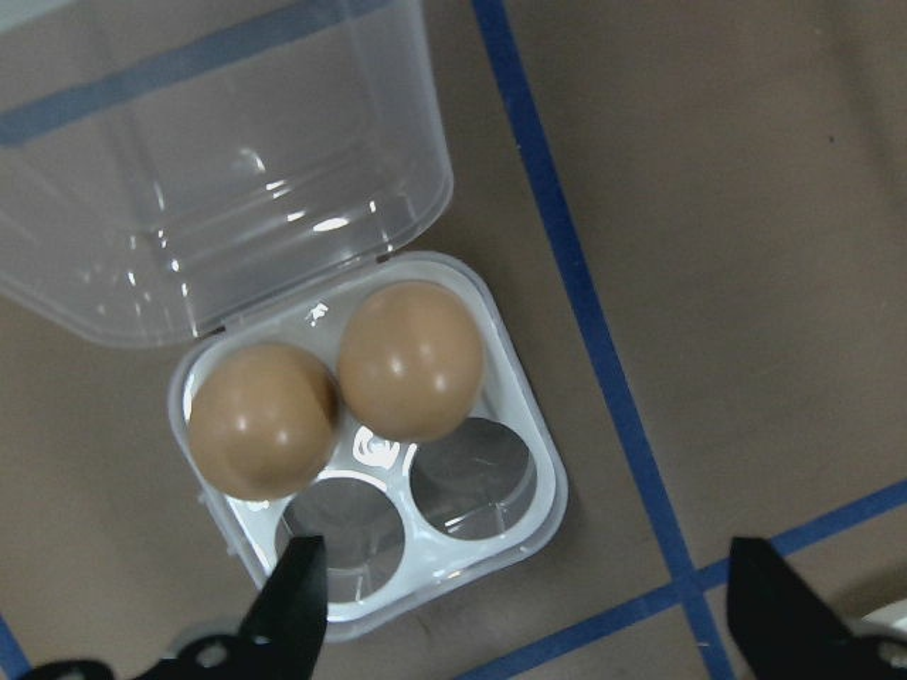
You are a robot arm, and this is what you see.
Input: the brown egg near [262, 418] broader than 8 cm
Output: no
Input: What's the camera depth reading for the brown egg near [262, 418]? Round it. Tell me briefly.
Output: I'd say 16 cm.
